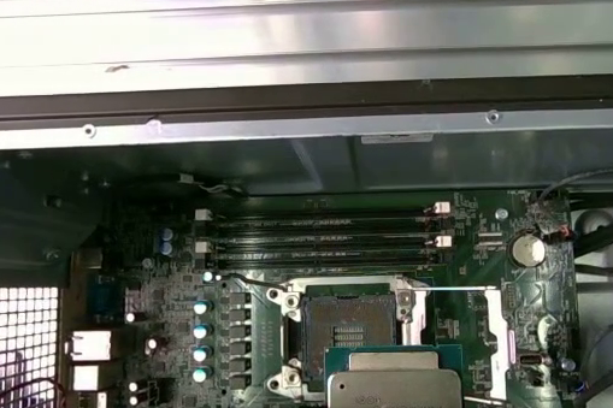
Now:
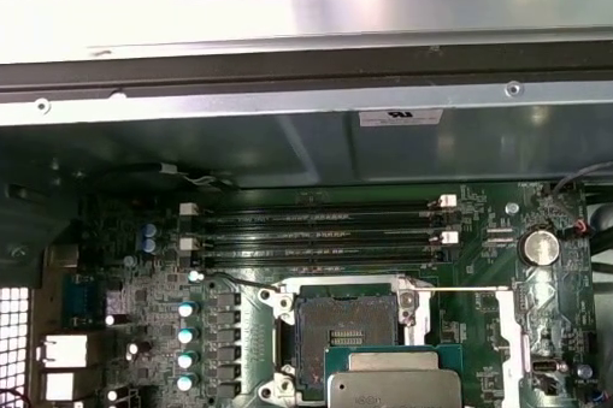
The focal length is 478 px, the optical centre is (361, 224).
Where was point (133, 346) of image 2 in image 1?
[151, 341]
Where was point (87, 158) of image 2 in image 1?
[114, 170]
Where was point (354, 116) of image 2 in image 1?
[357, 138]
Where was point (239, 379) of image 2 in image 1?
[249, 372]
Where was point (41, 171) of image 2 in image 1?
[72, 182]
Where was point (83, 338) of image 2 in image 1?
[107, 334]
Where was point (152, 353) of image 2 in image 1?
[169, 347]
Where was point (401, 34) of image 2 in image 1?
[399, 51]
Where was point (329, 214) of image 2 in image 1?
[332, 220]
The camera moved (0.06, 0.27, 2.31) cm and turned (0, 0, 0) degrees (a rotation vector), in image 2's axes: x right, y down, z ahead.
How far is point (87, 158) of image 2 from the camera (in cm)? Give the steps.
Match in image 1: (114, 170)
Lens distortion: small
Corrected for the turn = (114, 170) rotated by (0, 0, 0) degrees = (114, 170)
Parallax in x = 114 - 87 = 27 px
Pixels from centre = 114 - 361 = -247 px
Depth = (focal length × move right - pixels from centre × move ahead) / parallax = (478 × 0.06 - (-247) × 2.31) / 27 = (28.68 - (-570.57)) / 27 = 599.25 / 27 = 22.2 cm
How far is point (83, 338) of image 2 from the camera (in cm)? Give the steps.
Match in image 1: (107, 334)
Lens distortion: small
Corrected for the turn = (107, 334) rotated by (0, 0, 0) degrees = (107, 334)
Parallax in x = 107 - 83 = 24 px
Pixels from centre = 107 - 361 = -254 px
Depth = (focal length × move right - pixels from centre × move ahead) / parallax = (478 × 0.06 - (-254) × 2.31) / 24 = (28.68 - (-586.74)) / 24 = 615.42 / 24 = 25.6 cm
